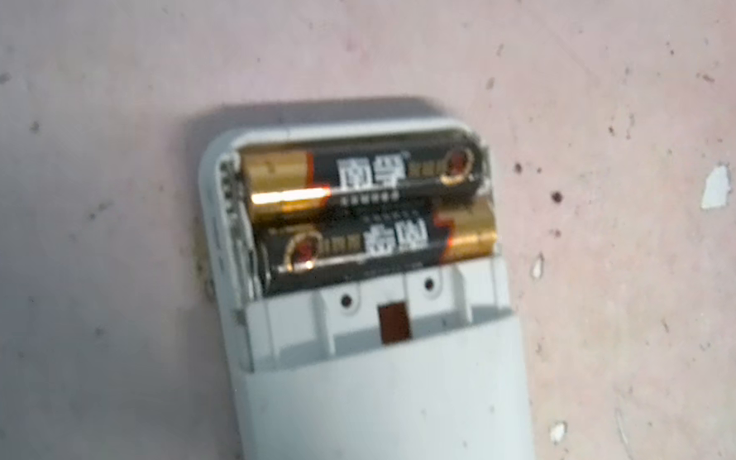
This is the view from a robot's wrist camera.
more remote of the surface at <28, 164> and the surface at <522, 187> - The surface at <522, 187>
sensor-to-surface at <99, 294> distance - 0.09 m
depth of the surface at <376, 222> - 0.09 m
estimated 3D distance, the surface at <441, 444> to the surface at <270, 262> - 0.04 m
